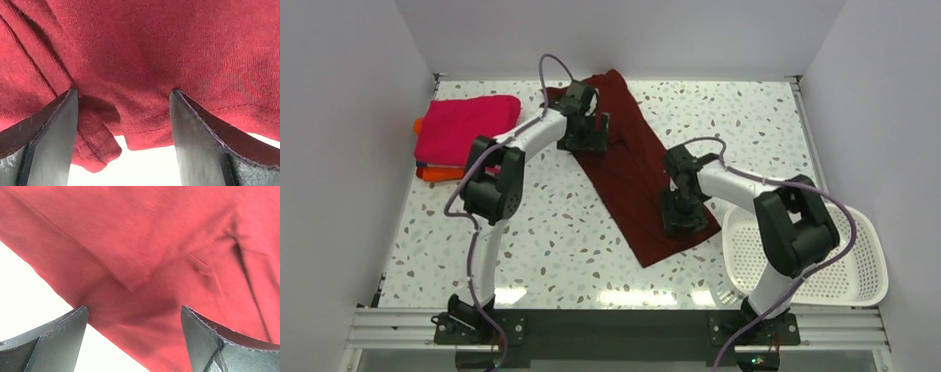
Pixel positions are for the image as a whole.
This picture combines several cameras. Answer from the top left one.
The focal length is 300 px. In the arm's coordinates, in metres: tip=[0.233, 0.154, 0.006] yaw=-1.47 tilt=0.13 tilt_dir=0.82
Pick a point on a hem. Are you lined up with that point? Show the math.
Hem: at (239, 112)
Going straight down, the gripper lands at: (122, 97)
Offset right in the image ~ 0.060 m
Offset up in the image ~ -0.006 m
Image right, in the arm's axes = (cos(yaw), sin(yaw)) = (cos(-1.47), sin(-1.47)) = (0.101, -0.995)
Image up, in the arm's axes = (-sin(yaw), cos(yaw)) = (0.995, 0.101)
Move = offset right * image right + offset up * image up = 0.060 * (0.101, -0.995) + (-0.006) * (0.995, 0.101) = (0.000, -0.060) m
Target = tip + move = (0.233, 0.154) + (0.000, -0.060) = (0.233, 0.094) m
Distance to move = sqrt(0.000**2 + (-0.060)**2) = 0.060 m
Lined up (within 0.02 m)? 0.060 >= 0.02, so no
